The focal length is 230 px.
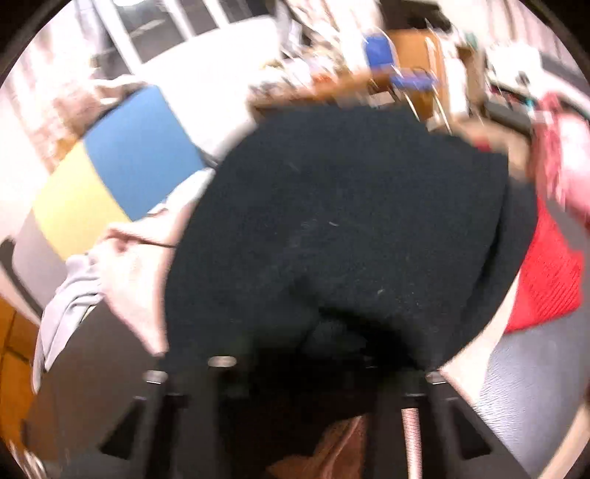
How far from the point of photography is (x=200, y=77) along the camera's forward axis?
28.36 inches

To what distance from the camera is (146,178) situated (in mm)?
646

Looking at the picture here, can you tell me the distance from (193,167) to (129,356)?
675 millimetres

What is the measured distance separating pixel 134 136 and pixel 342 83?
2.650 feet

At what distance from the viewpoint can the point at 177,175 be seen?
2.295 feet

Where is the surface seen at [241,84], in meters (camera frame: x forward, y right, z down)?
(0.832, -0.245, -0.824)

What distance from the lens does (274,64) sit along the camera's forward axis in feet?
2.642

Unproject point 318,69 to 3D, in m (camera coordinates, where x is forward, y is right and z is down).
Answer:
(0.700, 0.103, -0.786)

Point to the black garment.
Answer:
(350, 221)

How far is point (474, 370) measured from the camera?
13.5 cm

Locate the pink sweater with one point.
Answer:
[140,273]

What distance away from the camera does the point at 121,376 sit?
23.2 cm

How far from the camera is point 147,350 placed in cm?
24.6

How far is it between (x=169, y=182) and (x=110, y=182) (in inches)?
9.37

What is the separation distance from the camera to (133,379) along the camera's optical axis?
22.3 cm

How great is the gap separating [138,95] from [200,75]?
0.344 m
